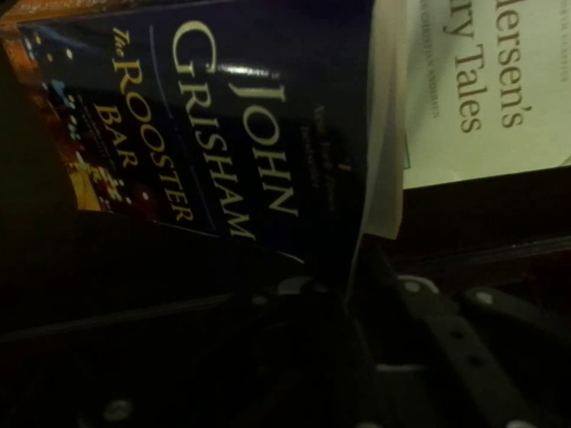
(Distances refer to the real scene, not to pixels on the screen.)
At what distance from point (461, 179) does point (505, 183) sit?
0.029 m

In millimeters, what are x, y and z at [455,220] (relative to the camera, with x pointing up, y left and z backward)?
(-4, -100, -264)

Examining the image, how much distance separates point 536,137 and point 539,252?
0.081 meters

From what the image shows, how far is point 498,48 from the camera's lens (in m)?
0.199

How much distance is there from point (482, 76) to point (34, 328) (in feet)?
1.303

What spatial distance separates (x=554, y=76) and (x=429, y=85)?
53 mm

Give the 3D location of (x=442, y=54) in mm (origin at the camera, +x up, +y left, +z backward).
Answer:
(73, -71, -203)

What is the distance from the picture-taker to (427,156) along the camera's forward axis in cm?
22.9

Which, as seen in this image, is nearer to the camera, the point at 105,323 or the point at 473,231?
the point at 473,231

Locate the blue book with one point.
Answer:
[239,131]

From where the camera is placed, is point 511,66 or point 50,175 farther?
point 50,175

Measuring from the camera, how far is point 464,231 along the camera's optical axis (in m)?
0.267

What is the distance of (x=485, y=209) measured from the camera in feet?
0.844

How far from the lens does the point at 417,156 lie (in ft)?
0.751

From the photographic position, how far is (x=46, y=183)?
0.298m

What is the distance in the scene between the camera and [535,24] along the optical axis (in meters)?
0.194

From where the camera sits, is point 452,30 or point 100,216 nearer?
point 452,30

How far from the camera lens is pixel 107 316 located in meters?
0.356
